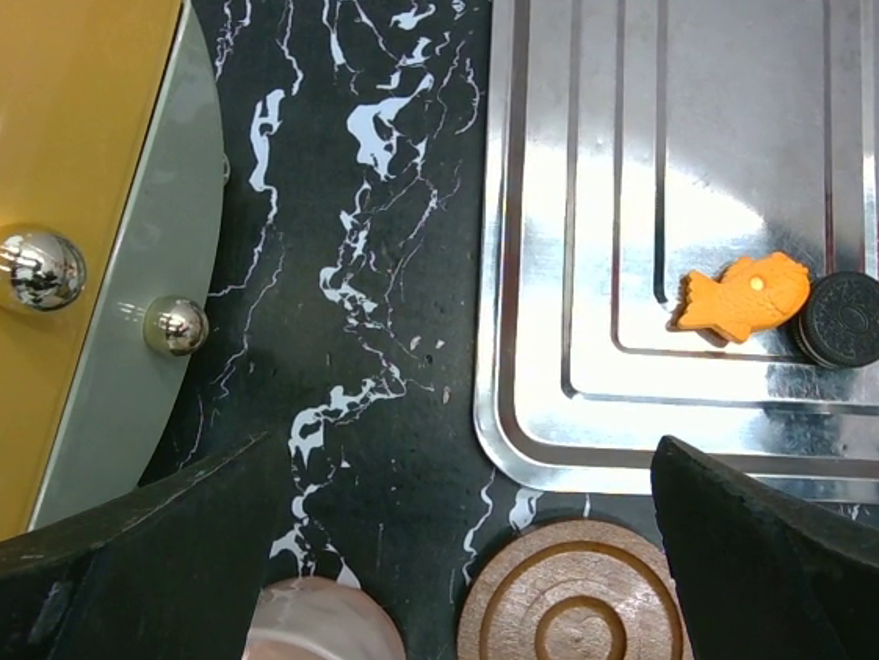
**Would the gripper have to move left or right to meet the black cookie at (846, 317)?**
Right.

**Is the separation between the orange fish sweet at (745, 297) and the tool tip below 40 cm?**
Yep.

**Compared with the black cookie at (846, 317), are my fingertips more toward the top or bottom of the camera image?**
Bottom.

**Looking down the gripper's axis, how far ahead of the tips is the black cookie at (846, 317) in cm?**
12 cm.

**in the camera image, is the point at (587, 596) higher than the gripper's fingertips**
Nope.

